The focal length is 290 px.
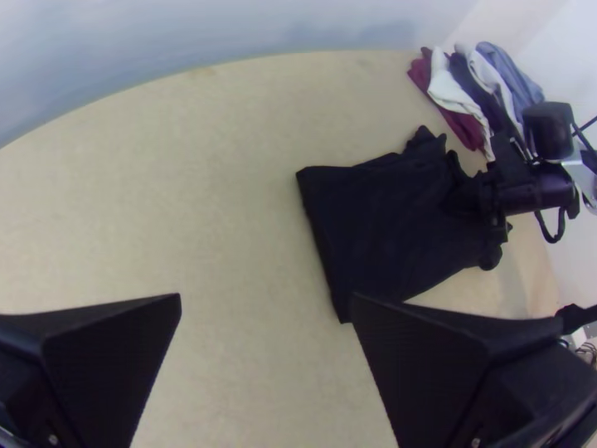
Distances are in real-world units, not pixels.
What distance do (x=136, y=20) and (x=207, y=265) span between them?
0.404 m

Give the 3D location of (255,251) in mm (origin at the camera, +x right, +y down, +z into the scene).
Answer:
(-45, 30, 302)

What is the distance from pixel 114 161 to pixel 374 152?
1.154 ft

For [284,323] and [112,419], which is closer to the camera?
[112,419]

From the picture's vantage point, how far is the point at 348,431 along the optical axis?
265 mm

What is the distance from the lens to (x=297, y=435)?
249 mm

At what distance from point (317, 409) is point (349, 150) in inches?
13.07

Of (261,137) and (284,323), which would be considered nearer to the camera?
(284,323)

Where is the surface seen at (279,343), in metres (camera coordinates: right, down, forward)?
(-0.017, 0.124, 0.278)

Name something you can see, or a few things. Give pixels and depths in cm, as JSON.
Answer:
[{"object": "t-shirt", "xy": [376, 224], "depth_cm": 34.2}]

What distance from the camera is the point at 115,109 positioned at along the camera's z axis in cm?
30.0

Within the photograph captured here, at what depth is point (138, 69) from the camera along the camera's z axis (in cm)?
40.7

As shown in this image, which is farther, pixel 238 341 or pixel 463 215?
pixel 463 215

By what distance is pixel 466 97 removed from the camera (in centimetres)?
47.2

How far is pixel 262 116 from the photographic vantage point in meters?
0.364

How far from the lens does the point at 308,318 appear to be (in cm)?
29.6

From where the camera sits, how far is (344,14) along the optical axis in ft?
1.743

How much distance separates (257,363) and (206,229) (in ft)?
0.495
